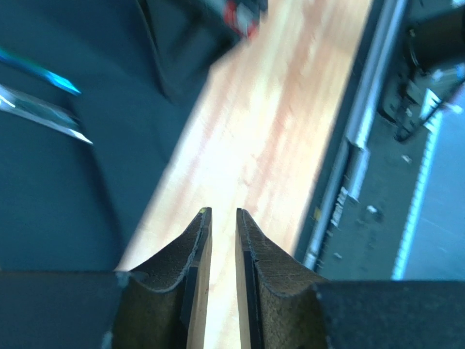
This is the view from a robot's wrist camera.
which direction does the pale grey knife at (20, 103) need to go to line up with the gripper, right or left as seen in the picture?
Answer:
right
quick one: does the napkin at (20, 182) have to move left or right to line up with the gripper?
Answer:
right
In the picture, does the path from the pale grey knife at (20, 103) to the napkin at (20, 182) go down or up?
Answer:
down
